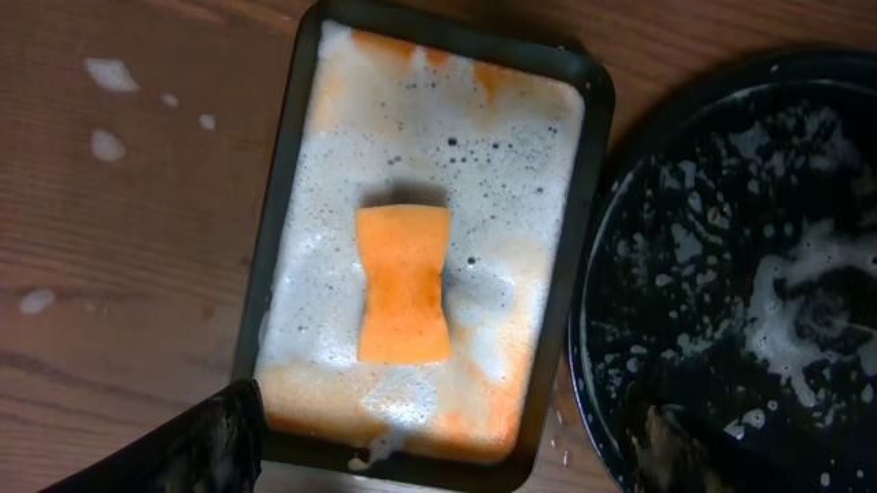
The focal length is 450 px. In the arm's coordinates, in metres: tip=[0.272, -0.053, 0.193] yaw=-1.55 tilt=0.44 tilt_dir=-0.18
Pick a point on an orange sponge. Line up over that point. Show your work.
Orange sponge: at (404, 285)
Where the gripper would land: (412, 295)
Gap right in the image ~ -0.005 m
Gap up in the image ~ 0.006 m
Image right, in the arm's axes = (cos(yaw), sin(yaw)) = (cos(-1.55), sin(-1.55)) = (0.021, -1.000)
Image up, in the arm's axes = (-sin(yaw), cos(yaw)) = (1.000, 0.021)
Move = gap right * image right + gap up * image up = -0.005 * (0.021, -1.000) + 0.006 * (1.000, 0.021) = (0.006, 0.005) m
New position = tip + move = (0.272, -0.053) + (0.006, 0.005) = (0.278, -0.048) m
Length of the move = sqrt(0.006**2 + 0.005**2) = 0.008 m
Lined up to begin with (within 0.02 m)? 0.008 < 0.02, so yes
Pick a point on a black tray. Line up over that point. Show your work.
Black tray: at (725, 274)
Where the gripper would land: (412, 295)
Gap right in the image ~ 0.217 m
Gap up in the image ~ 0.011 m
Image right, in the arm's axes = (cos(yaw), sin(yaw)) = (cos(-1.55), sin(-1.55)) = (0.021, -1.000)
Image up, in the arm's axes = (-sin(yaw), cos(yaw)) = (1.000, 0.021)
Move = gap right * image right + gap up * image up = 0.217 * (0.021, -1.000) + 0.011 * (1.000, 0.021) = (0.016, -0.217) m
New position = tip + move = (0.272, -0.053) + (0.016, -0.217) = (0.288, -0.270) m
Length of the move = sqrt(0.016**2 + (-0.217)**2) = 0.218 m
Lined up to begin with (within 0.02 m)? 0.218 >= 0.02, so no
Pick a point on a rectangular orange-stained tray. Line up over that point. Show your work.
Rectangular orange-stained tray: at (587, 206)
Where the gripper would land: (412, 295)
Gap right in the image ~ 0.113 m
Gap up in the image ~ 0.057 m
Image right, in the arm's axes = (cos(yaw), sin(yaw)) = (cos(-1.55), sin(-1.55)) = (0.021, -1.000)
Image up, in the arm's axes = (-sin(yaw), cos(yaw)) = (1.000, 0.021)
Move = gap right * image right + gap up * image up = 0.113 * (0.021, -1.000) + 0.057 * (1.000, 0.021) = (0.059, -0.112) m
New position = tip + move = (0.272, -0.053) + (0.059, -0.112) = (0.331, -0.165) m
Length of the move = sqrt(0.059**2 + (-0.112)**2) = 0.127 m
Lined up to begin with (within 0.02 m)? 0.127 >= 0.02, so no
